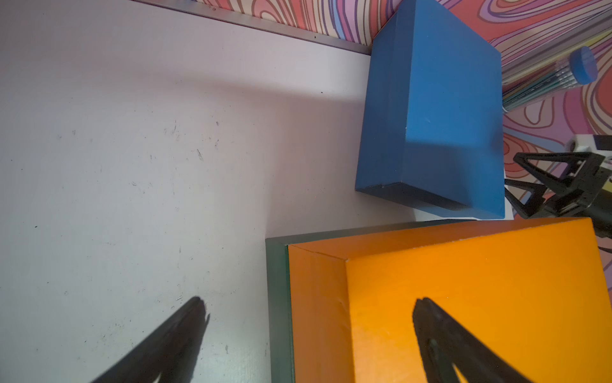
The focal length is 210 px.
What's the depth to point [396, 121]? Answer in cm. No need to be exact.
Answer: 34 cm
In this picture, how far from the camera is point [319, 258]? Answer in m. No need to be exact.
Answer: 0.15 m
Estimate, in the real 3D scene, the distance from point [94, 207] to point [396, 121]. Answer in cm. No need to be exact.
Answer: 43 cm
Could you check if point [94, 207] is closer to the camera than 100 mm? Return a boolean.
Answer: false
